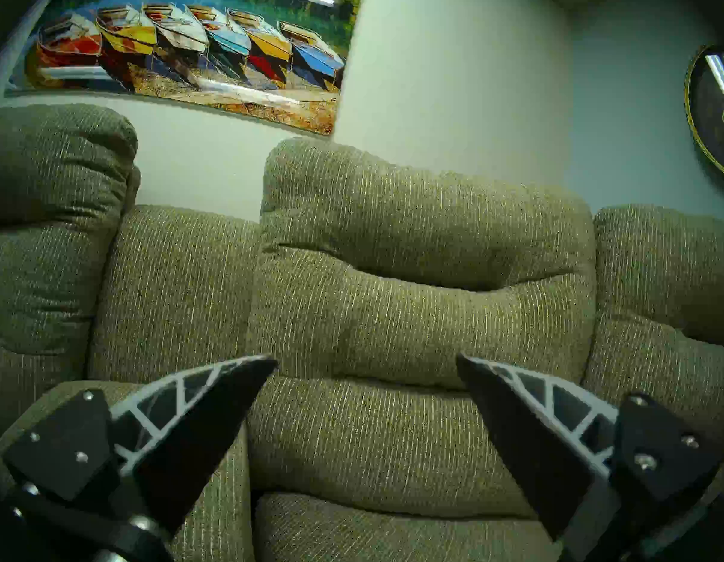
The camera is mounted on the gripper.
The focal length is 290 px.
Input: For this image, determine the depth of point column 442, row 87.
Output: I'd say 1.014 metres.
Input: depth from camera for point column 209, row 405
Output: That's 0.078 metres.
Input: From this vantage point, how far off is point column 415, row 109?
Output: 0.995 metres.
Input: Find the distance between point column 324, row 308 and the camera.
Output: Estimated at 0.499 metres.
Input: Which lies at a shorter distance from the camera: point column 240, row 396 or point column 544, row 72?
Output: Pretty sure it's point column 240, row 396.
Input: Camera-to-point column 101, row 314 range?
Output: Its depth is about 0.473 metres.
